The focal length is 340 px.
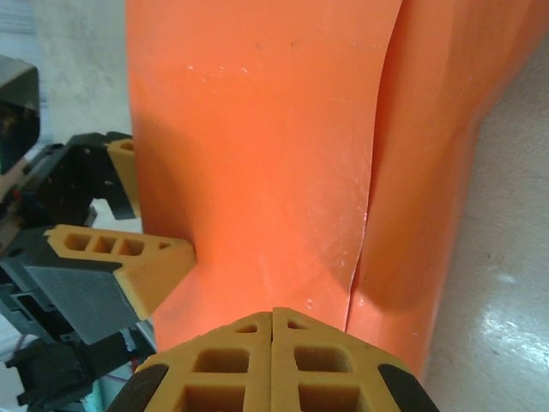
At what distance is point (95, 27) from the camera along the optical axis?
1.155ft

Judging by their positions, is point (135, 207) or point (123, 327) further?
point (135, 207)

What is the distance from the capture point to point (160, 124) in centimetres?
15.6

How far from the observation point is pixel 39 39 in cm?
51.1

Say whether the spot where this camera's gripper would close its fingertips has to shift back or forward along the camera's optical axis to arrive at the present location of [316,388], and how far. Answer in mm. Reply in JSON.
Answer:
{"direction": "back", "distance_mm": 35}

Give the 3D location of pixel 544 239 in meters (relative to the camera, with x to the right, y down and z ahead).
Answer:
(0.098, 0.013, 0.121)

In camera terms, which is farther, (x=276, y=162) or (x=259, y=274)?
(x=259, y=274)

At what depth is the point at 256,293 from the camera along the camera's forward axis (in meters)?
0.14

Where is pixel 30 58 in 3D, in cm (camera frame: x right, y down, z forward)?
(-39.1, -23.5, 54.2)

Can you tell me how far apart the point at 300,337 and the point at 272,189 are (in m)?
0.06

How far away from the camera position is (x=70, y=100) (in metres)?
0.47

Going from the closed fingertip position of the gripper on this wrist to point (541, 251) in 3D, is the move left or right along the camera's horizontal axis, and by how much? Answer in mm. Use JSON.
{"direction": "right", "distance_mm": 98}

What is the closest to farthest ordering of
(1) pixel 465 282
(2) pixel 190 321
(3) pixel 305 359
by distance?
(3) pixel 305 359 < (1) pixel 465 282 < (2) pixel 190 321

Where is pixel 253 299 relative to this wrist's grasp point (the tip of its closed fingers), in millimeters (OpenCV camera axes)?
(-9, 8, 54)

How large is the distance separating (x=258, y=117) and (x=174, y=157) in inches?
2.28

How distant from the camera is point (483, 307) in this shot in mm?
142

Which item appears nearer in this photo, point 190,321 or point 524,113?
point 524,113

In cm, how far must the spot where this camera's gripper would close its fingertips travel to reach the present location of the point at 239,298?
6.2

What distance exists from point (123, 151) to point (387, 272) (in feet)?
0.59

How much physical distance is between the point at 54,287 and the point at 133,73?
0.337 ft

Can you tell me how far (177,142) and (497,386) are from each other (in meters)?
0.18

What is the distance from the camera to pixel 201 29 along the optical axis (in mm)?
124

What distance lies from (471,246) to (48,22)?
572mm

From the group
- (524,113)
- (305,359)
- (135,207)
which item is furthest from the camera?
(135,207)

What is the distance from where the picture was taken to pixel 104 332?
163 mm

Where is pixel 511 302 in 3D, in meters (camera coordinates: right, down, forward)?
(0.096, 0.039, 0.134)

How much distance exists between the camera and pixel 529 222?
0.12 m
